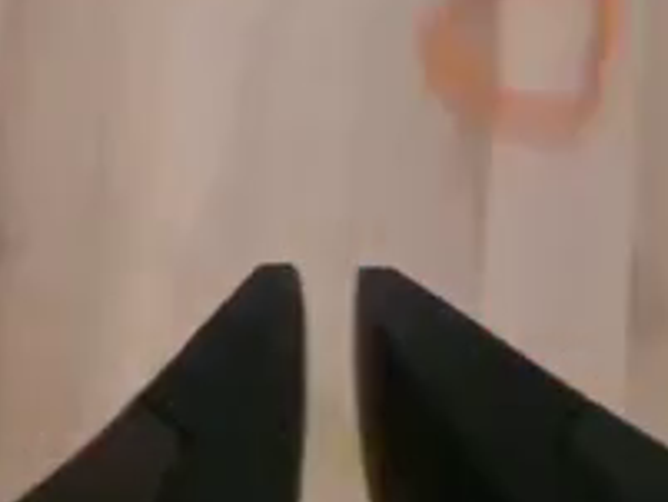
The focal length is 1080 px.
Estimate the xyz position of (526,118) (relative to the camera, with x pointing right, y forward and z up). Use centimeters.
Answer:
(5.4, 30.9, 3.8)

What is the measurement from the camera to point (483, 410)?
0.249 feet

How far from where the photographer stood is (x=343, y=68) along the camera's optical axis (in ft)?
0.966

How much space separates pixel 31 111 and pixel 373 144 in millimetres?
92

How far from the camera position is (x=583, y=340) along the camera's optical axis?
306 mm

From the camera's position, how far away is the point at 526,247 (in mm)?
305

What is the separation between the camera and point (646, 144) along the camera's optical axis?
320 millimetres

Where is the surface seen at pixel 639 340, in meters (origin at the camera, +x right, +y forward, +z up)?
(0.084, 0.311, -0.024)

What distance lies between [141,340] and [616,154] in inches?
5.75

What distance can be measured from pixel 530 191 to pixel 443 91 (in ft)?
0.121

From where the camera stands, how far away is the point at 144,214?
0.897 ft

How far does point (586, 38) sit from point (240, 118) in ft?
0.354

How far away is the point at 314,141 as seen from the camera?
0.950 feet

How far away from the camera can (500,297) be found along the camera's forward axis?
0.986 ft

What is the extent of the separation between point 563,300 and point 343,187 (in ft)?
0.226

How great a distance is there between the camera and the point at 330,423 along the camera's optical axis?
0.927 feet

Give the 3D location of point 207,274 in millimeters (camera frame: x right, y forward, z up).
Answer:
(-33, 277, -6)

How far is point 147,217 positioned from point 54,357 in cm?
4.2
